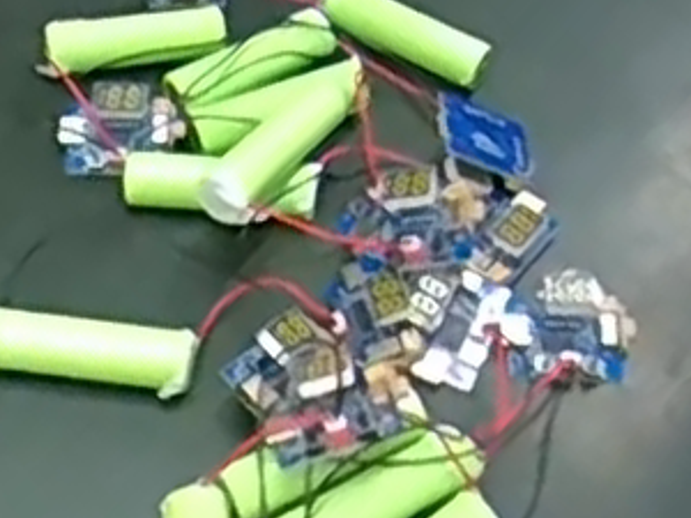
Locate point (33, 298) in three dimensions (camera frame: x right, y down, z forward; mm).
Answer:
(-78, 9, 359)

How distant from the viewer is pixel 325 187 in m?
0.382

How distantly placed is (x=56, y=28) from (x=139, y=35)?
0.023 metres

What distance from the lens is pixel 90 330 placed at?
34.1 centimetres

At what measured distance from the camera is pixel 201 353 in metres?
0.345

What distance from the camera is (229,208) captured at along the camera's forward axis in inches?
13.66

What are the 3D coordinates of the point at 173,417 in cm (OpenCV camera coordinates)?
(-4.1, 3.7, 34.2)

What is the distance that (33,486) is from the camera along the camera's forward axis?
33.5cm

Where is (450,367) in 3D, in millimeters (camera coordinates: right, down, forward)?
(26, 26, 354)

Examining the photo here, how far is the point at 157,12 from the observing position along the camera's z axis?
39.5cm

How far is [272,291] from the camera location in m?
0.350

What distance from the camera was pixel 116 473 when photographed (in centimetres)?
33.7

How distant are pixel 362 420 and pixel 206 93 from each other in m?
0.112

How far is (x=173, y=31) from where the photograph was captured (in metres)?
0.394
